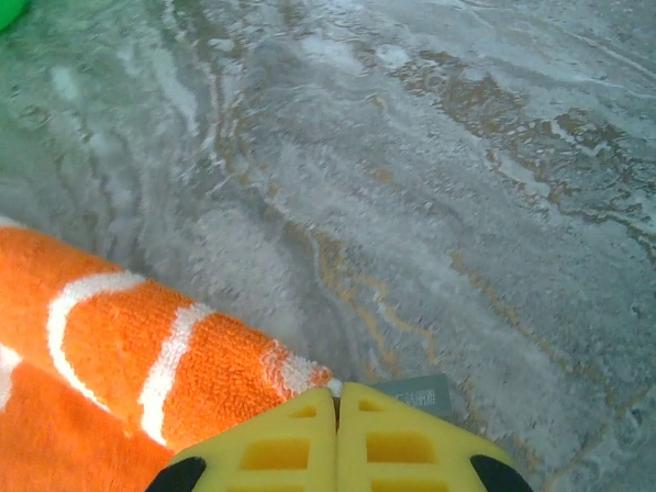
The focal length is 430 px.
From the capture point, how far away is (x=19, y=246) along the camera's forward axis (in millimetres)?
122

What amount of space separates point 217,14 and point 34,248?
17.7 cm

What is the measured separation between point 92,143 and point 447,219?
0.184 m

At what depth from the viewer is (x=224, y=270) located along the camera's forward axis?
181 millimetres

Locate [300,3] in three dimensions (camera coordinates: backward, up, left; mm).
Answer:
(-230, 131, 15)

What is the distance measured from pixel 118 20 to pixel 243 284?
0.194 m

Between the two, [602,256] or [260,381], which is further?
[602,256]

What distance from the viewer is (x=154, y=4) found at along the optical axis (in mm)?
255

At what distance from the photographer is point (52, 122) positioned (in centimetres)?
23.7

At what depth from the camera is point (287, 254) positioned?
0.178 metres

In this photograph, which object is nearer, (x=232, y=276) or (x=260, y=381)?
(x=260, y=381)

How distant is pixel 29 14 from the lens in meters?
0.278

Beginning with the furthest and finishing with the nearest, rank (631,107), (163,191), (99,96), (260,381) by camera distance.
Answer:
(99,96), (163,191), (631,107), (260,381)

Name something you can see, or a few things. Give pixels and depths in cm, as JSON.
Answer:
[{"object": "small grey tag", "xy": [417, 397], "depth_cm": 14.8}]

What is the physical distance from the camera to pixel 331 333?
0.162 metres

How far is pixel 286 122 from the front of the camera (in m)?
0.203

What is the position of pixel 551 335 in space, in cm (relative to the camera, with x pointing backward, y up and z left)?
(-14.6, -3.1, -7.7)

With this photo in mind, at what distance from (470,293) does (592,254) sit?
0.150ft
